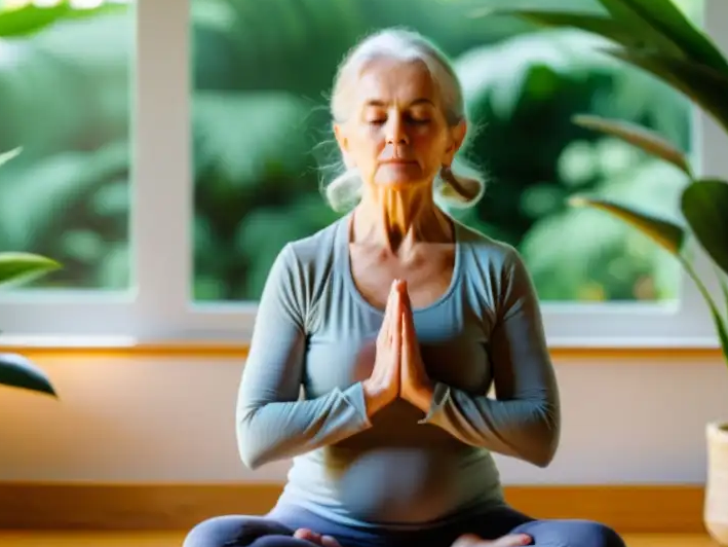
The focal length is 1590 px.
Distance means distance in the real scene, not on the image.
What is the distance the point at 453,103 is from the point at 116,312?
4.77 feet

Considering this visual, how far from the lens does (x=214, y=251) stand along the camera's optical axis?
3937mm

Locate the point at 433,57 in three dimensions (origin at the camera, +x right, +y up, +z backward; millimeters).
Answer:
(117, 364, -2691)

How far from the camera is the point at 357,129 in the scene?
2668 millimetres

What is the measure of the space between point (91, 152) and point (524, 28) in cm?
112

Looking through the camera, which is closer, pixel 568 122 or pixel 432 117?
pixel 432 117

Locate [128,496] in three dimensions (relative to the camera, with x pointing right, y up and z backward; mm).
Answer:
(-551, -521, -3712)

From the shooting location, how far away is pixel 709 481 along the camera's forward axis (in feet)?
11.7

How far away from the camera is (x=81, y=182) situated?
155 inches

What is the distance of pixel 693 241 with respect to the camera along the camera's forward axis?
400cm

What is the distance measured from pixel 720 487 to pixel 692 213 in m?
0.62

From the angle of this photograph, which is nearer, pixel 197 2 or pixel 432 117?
pixel 432 117

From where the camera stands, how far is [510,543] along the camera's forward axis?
2557 millimetres

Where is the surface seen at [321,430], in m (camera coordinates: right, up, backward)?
(-0.07, -0.25, -2.55)

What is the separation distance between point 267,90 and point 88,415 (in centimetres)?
91

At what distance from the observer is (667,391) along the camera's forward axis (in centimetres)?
378

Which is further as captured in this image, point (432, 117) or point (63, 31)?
point (63, 31)

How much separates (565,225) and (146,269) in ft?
3.41

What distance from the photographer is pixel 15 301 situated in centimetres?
387

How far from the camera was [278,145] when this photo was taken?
3963 millimetres

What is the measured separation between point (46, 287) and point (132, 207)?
32cm
